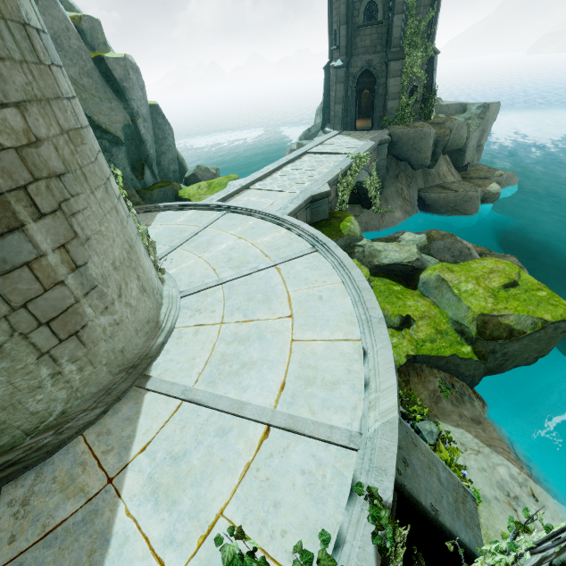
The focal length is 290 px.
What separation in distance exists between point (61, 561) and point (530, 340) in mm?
10633

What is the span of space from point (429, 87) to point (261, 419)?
79.1ft

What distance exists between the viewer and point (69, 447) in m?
4.09

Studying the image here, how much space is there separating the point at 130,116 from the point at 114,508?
14.3 metres

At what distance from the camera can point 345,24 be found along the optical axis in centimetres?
1771

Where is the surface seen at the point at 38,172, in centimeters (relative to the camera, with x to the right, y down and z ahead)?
(-297, -134, 347)

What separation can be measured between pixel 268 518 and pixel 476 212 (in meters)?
21.7

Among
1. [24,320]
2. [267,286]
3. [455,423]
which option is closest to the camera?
[24,320]

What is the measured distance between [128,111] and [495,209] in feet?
141

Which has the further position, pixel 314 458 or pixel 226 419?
pixel 226 419

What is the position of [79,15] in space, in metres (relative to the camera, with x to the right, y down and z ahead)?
(-7.80, -10.22, 10.93)

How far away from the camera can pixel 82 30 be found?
1096 cm

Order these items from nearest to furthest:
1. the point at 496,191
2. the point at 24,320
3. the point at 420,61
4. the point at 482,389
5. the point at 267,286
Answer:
1. the point at 24,320
2. the point at 267,286
3. the point at 482,389
4. the point at 420,61
5. the point at 496,191

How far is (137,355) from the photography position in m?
5.11

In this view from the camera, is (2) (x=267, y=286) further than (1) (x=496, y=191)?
No

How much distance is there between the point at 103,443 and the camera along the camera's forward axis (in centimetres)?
408

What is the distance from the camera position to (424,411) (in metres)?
7.52

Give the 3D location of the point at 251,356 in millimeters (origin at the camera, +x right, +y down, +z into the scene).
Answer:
(-562, 1298, 5041)

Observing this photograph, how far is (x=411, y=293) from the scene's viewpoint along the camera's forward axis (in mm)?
9981

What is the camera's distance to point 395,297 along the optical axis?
9.60 meters

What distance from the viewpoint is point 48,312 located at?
12.3ft

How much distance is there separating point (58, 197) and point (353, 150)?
15.3 m

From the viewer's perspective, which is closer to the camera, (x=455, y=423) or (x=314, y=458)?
(x=314, y=458)
